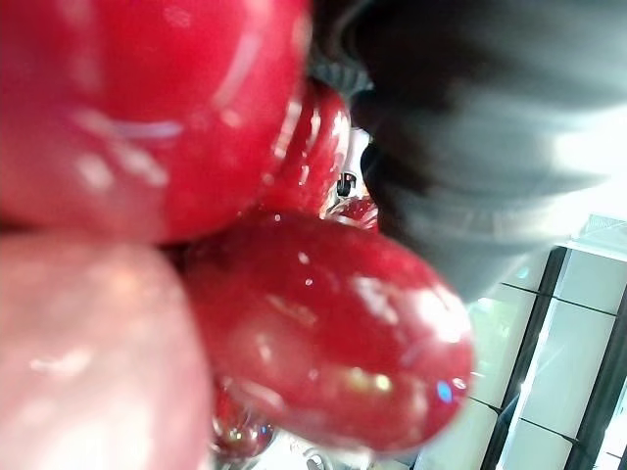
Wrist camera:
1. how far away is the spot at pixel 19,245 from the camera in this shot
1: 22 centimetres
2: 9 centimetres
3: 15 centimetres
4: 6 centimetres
4
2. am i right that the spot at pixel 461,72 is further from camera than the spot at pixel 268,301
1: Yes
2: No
2
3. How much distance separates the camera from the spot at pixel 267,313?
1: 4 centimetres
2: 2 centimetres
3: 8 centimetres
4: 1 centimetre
3
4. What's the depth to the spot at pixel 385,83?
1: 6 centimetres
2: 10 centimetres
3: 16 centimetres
1
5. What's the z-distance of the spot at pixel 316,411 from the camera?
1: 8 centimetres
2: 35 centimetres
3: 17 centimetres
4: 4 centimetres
1
